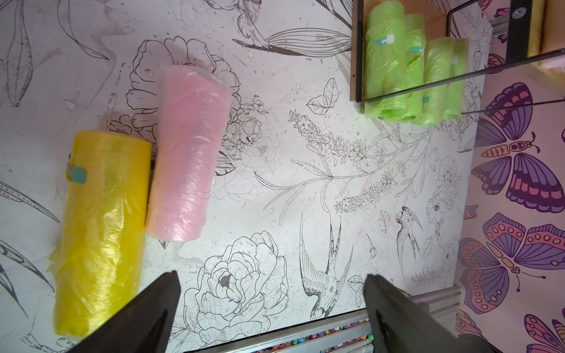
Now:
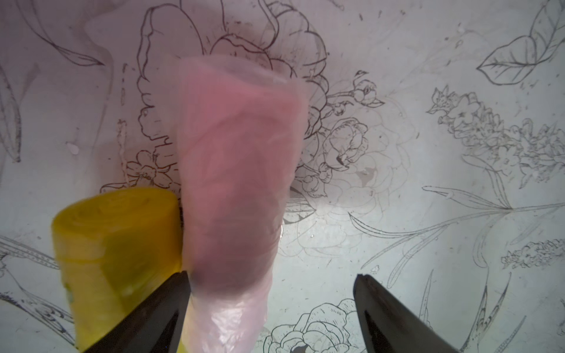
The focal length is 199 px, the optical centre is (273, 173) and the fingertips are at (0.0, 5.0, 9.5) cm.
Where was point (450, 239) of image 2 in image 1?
[308, 193]
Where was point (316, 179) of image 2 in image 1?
[235, 148]
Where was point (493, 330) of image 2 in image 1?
[339, 256]
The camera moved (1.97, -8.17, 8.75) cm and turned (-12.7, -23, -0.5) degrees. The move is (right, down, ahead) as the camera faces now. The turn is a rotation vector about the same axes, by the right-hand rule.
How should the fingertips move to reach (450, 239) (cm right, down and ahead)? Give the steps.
Match in image 1: (308, 193)
Lens distortion: small
Corrected for the turn = (308, 193) rotated by (12.7, 23, 0.5) degrees = (403, 148)
Disparity in y = 148 - 239 = -91 px
Pixels from centre = 148 - 173 = -25 px
Depth = (focal length × move down - pixels from centre × move ahead) / disparity = (199 × (-8.17) - (-25) × 8.75) / (-91) = (-1625.83 - (-218.75)) / (-91) = -1407.08 / (-91) = 15.5 cm
Right of the camera ≈ 13.9 cm
Down from the camera ≈ 4.9 cm
Offset = (right, down, depth) - fingertips = (13.9, 4.9, 15.5) - (0.0, 5.0, 9.5) = (13.9, -0.1, 6.0) cm
Between the fingers? no
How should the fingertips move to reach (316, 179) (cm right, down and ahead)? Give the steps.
Match in image 1: (235, 148)
Lens distortion: small
Corrected for the turn = (235, 148) rotated by (12.7, 23, 0.5) degrees = (317, 100)
Disparity in y = 100 - 179 = -79 px
Pixels from centre = 100 - 173 = -73 px
Depth = (focal length × move down - pixels from centre × move ahead) / disparity = (199 × (-8.17) - (-73) × 8.75) / (-79) = (-1625.83 - (-638.75)) / (-79) = -987.08 / (-79) = 12.5 cm
Right of the camera = (x - centre x) × depth / focal length = (316 - 273) × 12.5 / 199 = 2.7 cm
Down from the camera = (y - centre y) × depth / focal length = (179 - 173) × 12.5 / 199 = 0.4 cm
Offset = (right, down, depth) - fingertips = (2.7, 0.4, 12.5) - (0.0, 5.0, 9.5) = (2.7, -4.6, 3.0) cm
Between the fingers? no
